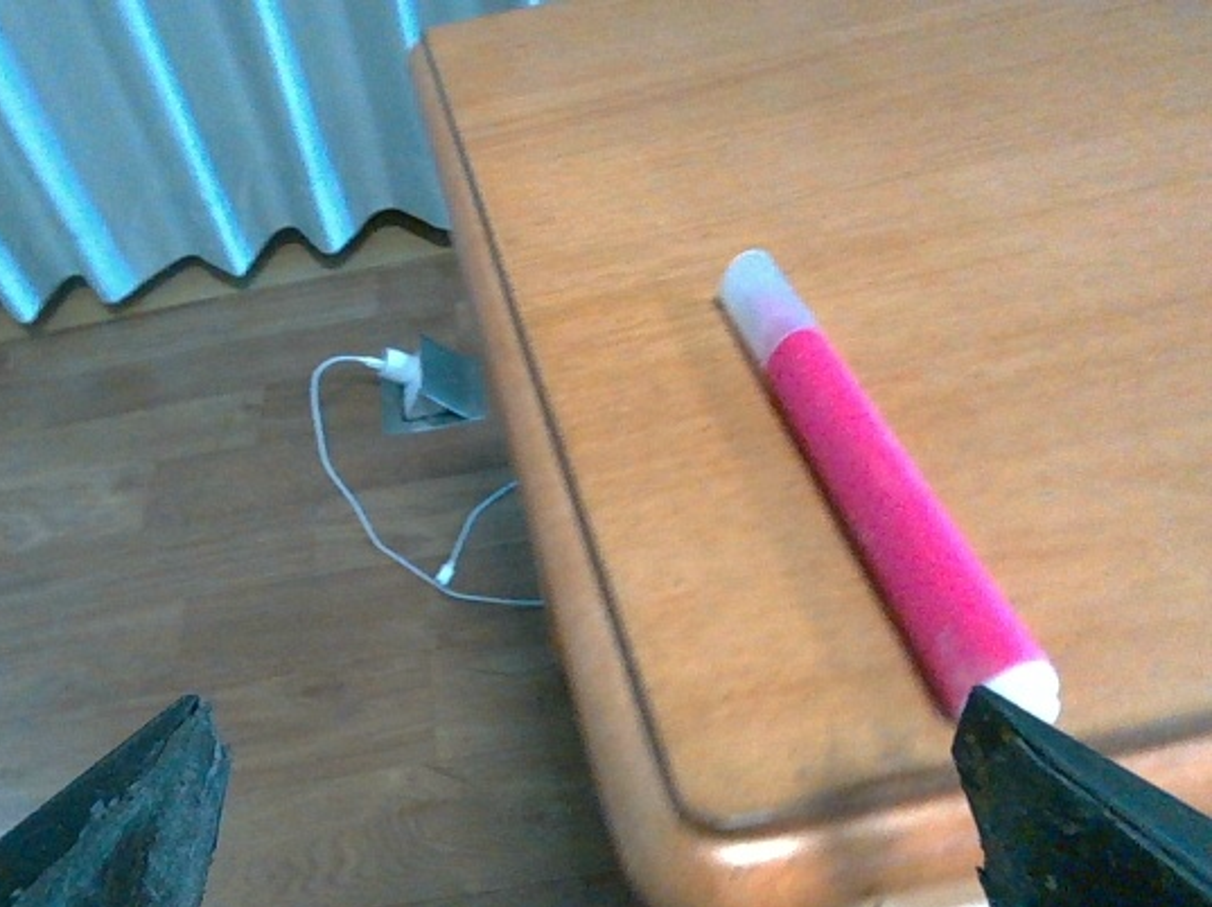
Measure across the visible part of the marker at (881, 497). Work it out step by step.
Real span ≈ 1.8 cm
Edge pixels: (842, 525), (920, 471)
Span in the image = √((920 − 842)² + (525 − 471)²) = 95 px
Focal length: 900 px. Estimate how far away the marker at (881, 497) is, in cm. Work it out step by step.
Distance from the camera = focal length × real span ÷ span in the image = 900 × 1.8 ÷ 95 = 17.1 cm
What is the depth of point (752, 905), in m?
0.150
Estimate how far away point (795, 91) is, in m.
0.331
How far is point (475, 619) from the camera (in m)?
0.844
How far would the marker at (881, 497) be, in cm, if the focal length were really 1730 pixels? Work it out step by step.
Distance from the camera = focal length × real span ÷ span in the image = 1730 × 1.8 ÷ 95 = 32.8 cm
